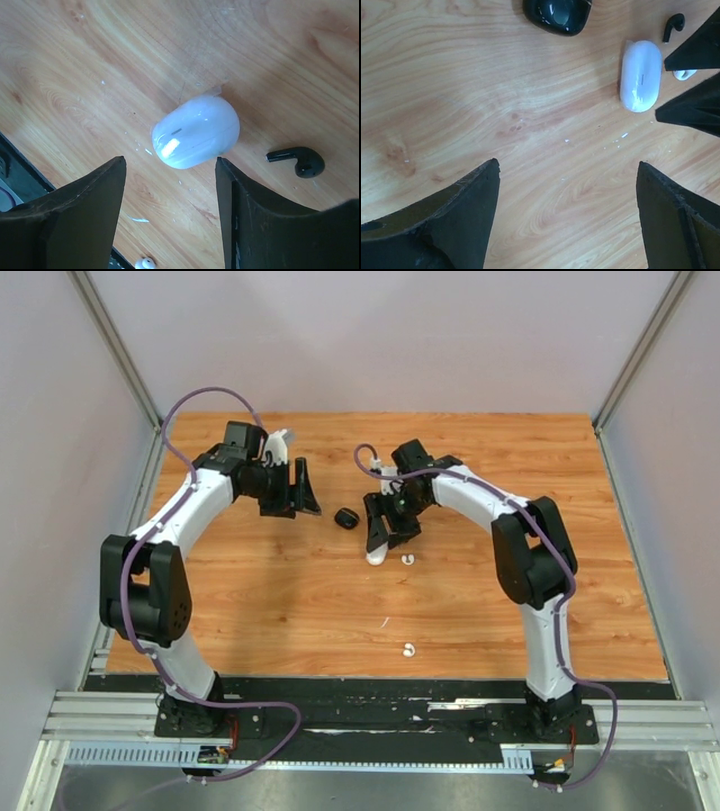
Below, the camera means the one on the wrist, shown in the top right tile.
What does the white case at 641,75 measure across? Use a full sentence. The span of the white case at 641,75 from edge to edge is 0.039 m.
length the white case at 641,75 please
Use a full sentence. The estimated length of the white case at 641,75 is 0.068 m.
